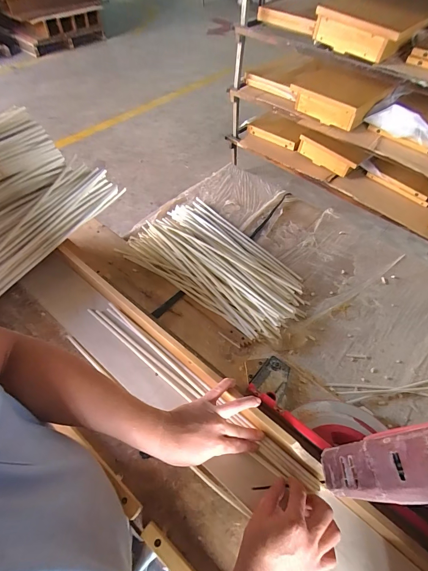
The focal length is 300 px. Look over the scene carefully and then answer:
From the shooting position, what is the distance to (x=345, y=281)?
0.855m

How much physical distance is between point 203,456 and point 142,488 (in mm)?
125

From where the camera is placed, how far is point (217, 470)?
0.453m

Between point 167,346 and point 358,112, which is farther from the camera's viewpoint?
point 358,112

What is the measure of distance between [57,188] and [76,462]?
0.587 m

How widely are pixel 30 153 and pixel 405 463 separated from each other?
81.1cm

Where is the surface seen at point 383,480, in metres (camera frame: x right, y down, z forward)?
(0.135, 0.156, 0.228)

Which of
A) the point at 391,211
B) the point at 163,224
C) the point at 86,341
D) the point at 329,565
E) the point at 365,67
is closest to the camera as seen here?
the point at 329,565

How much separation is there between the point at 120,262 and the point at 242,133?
1760 millimetres

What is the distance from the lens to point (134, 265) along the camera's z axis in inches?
32.30

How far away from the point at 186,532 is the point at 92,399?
9.49 inches

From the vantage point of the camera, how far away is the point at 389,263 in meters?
0.901

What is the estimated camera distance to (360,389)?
0.652 metres

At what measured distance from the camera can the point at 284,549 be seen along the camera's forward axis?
13.36 inches

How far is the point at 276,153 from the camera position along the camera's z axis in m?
2.036

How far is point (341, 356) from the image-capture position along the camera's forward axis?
2.331 ft

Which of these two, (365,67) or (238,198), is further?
(365,67)

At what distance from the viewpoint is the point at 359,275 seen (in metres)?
0.867

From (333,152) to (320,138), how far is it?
0.357ft

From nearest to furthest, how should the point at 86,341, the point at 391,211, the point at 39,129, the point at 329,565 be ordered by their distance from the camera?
the point at 329,565, the point at 86,341, the point at 39,129, the point at 391,211

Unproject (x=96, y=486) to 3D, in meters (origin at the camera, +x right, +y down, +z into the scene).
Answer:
(-0.138, 0.237, 0.343)

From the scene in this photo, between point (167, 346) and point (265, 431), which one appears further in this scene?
point (167, 346)

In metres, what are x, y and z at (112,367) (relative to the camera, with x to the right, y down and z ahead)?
(-0.187, 0.152, 0.545)
